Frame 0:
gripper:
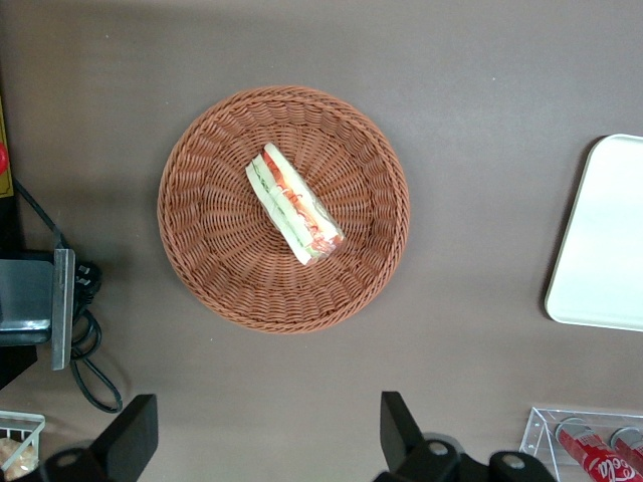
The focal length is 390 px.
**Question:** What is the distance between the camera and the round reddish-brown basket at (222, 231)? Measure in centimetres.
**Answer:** 50.1

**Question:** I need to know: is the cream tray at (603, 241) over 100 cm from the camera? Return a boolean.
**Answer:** false

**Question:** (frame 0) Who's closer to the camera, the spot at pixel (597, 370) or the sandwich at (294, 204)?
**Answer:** sandwich at (294, 204)

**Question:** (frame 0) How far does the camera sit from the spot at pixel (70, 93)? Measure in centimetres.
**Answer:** 46.5

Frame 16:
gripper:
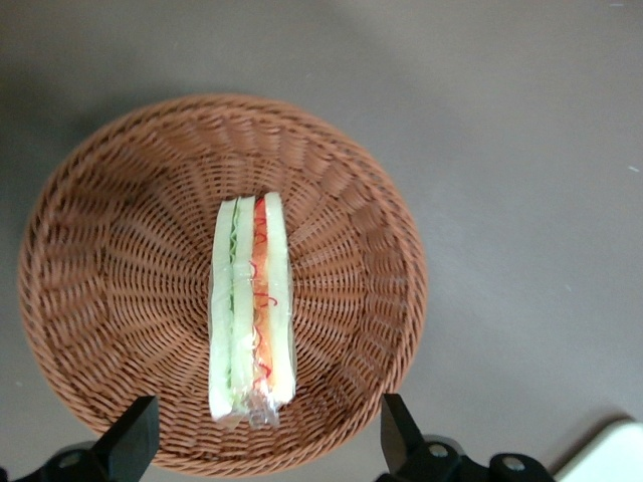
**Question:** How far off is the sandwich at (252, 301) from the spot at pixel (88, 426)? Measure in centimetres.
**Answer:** 17.6

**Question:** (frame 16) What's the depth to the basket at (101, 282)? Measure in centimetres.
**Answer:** 31.3

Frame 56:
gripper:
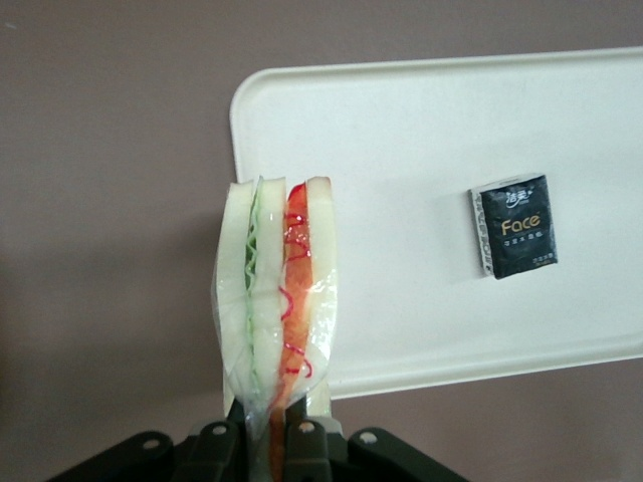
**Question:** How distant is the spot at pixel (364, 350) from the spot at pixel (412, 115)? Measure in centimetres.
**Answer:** 20.4

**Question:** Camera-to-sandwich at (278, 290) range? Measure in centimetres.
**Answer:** 14.2

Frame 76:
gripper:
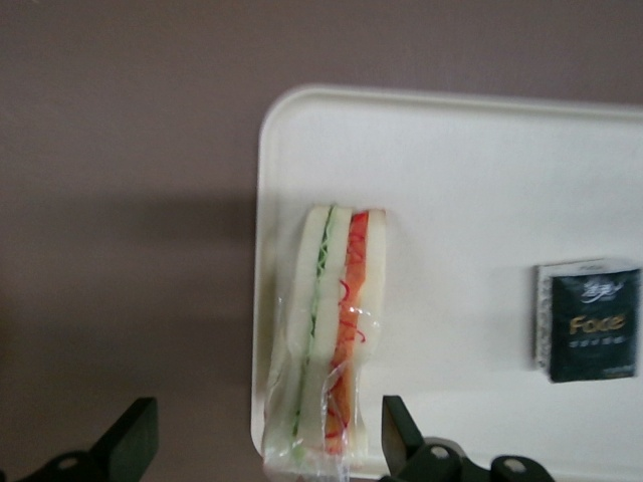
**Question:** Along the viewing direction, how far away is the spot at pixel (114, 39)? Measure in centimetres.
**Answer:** 23.9

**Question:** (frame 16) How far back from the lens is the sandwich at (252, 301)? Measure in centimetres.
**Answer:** 24.9

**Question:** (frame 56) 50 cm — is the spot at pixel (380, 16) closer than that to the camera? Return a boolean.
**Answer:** true

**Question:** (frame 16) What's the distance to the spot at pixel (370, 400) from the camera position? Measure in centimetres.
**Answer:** 31.0

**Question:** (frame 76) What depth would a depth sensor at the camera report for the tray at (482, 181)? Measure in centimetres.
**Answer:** 24.8

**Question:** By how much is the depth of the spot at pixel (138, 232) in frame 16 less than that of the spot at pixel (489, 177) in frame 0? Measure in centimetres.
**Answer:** 20.3

